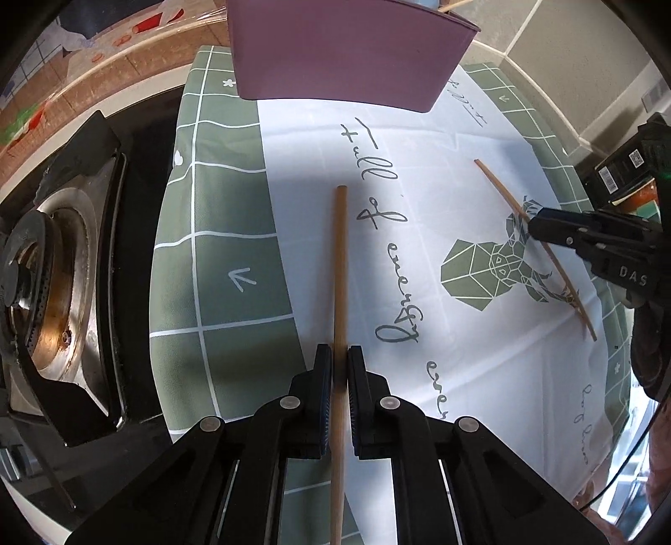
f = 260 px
the spot at pixel <318, 298> observed depth = 14 cm
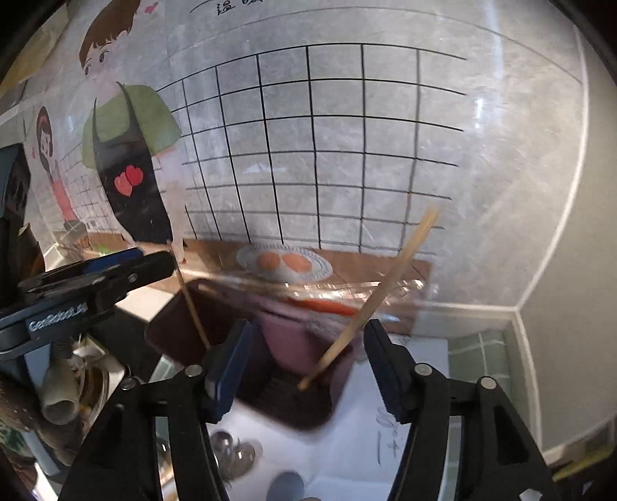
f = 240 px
the spot at pixel <289, 292> observed depth = 29 cm
